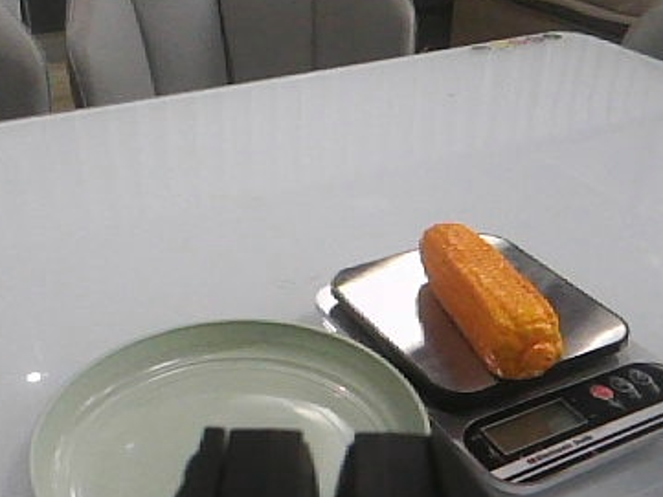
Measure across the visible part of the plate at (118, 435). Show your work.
True span ≈ 19.7 cm
Edges: (31, 470), (418, 399)
Span in the image = sqrt((418 - 31)^2 + (470 - 399)^2) = 393 px
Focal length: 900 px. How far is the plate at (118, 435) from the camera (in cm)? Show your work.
Distance = focal length * true span / span in the image = 900 * 19.7 / 393 = 45.1 cm
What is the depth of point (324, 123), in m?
0.889
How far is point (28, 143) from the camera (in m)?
0.833
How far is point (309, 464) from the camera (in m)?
0.105
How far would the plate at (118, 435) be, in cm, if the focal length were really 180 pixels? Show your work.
Distance = focal length * true span / span in the image = 180 * 19.7 / 393 = 9.0 cm
